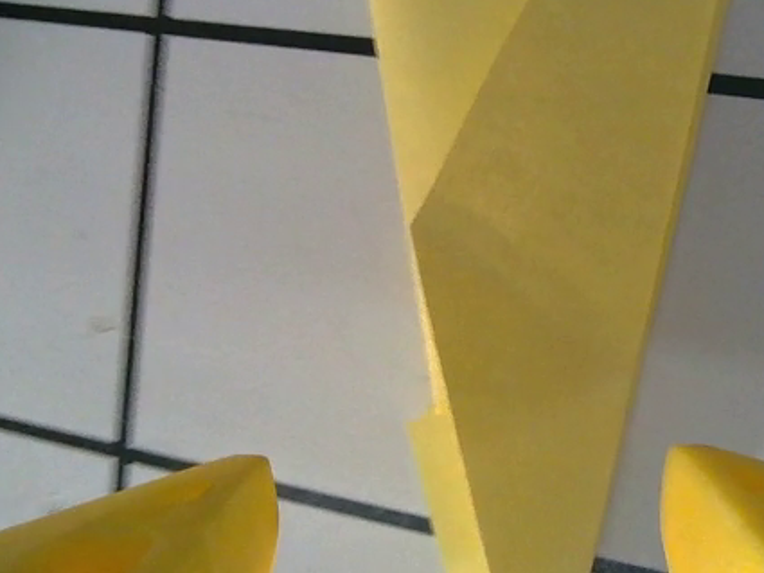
the yellow paper @ (547, 4) vert. offset from the gripper's centerline, wrist cam: Up 5 cm.
the yellow paper @ (547, 4) side relative to gripper (left/right): Right.
